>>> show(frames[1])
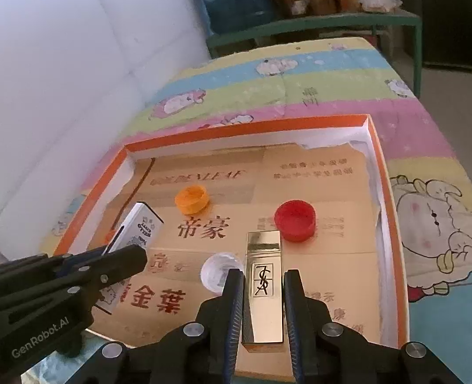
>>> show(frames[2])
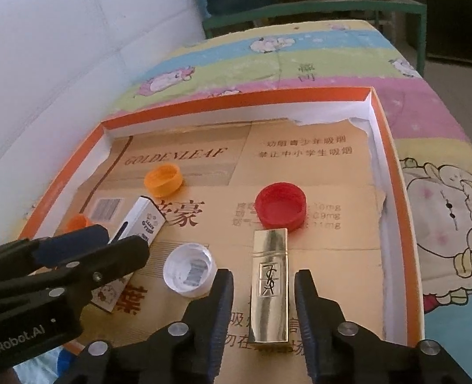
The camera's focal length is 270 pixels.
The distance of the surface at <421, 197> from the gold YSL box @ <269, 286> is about 11.8 cm.
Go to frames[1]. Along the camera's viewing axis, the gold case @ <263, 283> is 11.7 cm out.
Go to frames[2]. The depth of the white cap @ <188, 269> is 15.2 cm.
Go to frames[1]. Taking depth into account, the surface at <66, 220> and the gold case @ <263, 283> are 32.2 cm apart.
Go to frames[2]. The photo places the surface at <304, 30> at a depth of 48.2 cm.
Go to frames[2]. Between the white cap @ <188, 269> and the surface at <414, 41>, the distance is 224.7 cm.
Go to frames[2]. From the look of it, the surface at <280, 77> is 32.2 cm from the camera.
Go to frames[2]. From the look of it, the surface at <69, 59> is 36.4 cm from the camera.
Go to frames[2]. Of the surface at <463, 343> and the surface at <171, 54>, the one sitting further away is the surface at <171, 54>.
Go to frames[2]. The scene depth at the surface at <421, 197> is 14.9 cm.
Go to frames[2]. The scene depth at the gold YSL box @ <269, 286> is 12.0 cm.
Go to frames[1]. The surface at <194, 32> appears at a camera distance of 82.7 cm.
